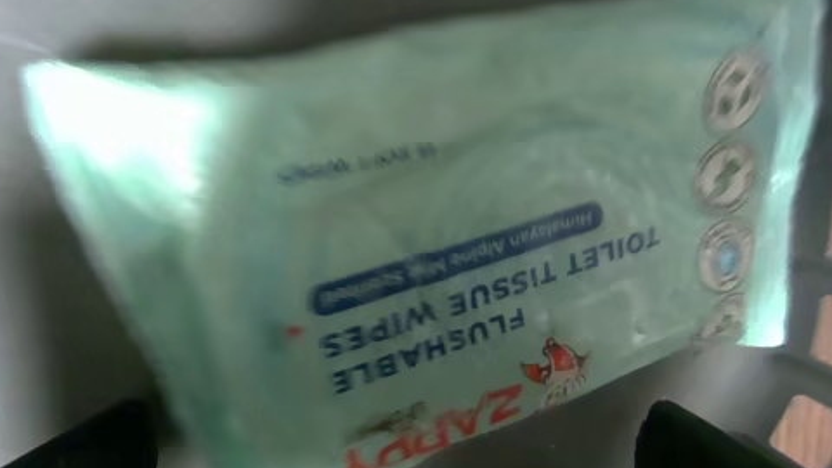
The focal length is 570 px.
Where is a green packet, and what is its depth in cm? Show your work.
Location: (425, 221)
Edge pixels: (422, 26), (493, 429)
Span in pixels = √((493 - 422)² + (429 - 26)²) = 409 px
Physical span ≈ 7.0 cm
Depth = focal length · physical span / span in pixels = 570 · 7.0 / 409 = 9.8 cm
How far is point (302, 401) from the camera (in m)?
0.089
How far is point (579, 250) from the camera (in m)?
0.103
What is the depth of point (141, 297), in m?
0.084
